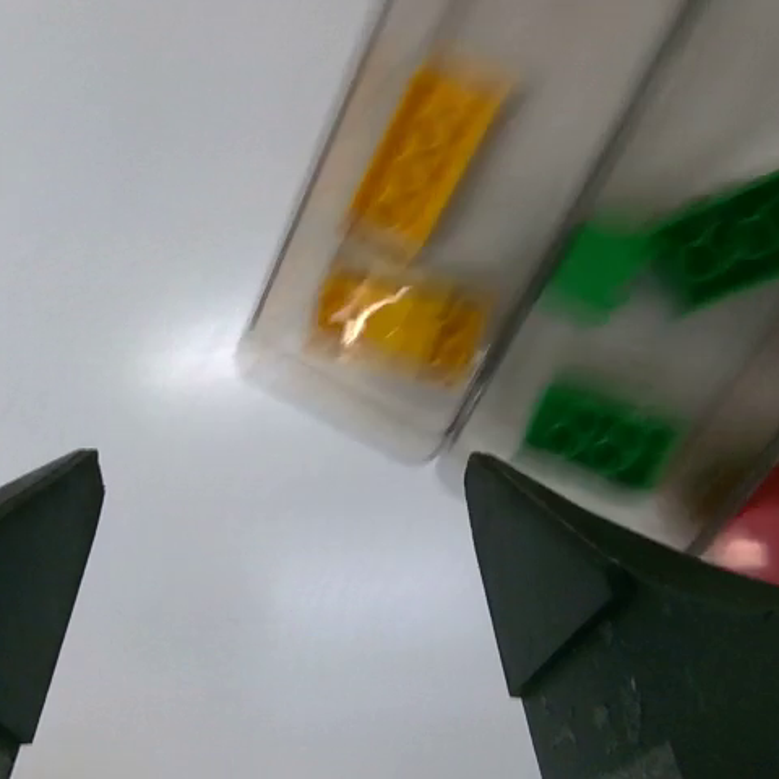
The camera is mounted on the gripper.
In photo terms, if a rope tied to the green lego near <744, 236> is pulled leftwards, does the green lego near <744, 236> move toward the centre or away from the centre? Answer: Toward the centre
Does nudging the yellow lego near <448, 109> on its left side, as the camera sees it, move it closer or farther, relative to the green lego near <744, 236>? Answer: Closer
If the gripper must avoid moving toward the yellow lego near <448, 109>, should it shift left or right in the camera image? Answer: Left
